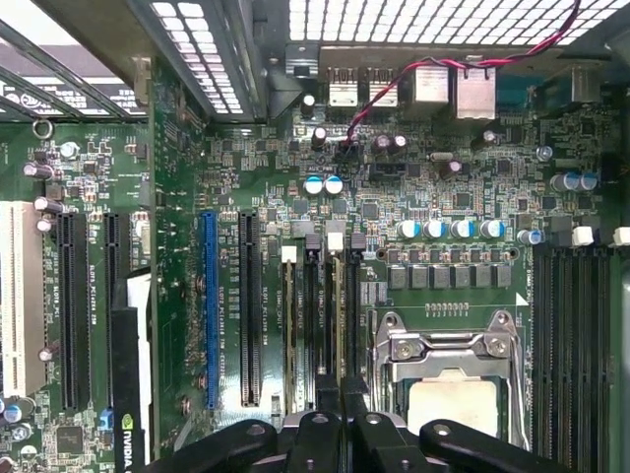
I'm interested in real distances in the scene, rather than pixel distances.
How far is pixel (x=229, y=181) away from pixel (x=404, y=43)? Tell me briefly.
About 96 millimetres.
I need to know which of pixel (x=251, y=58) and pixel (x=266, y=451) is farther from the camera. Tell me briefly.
That would be pixel (x=251, y=58).
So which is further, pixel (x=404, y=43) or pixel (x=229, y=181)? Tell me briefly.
Farther: pixel (x=229, y=181)
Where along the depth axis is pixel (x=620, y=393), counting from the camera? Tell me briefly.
Estimated at 195 millimetres.
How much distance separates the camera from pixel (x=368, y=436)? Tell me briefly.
Somewhere near 104 millimetres.
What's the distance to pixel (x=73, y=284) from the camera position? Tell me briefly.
Roughly 176 millimetres.
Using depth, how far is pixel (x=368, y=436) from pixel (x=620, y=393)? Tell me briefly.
The distance is about 170 millimetres.
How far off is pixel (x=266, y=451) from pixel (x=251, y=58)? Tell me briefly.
It's about 117 millimetres.
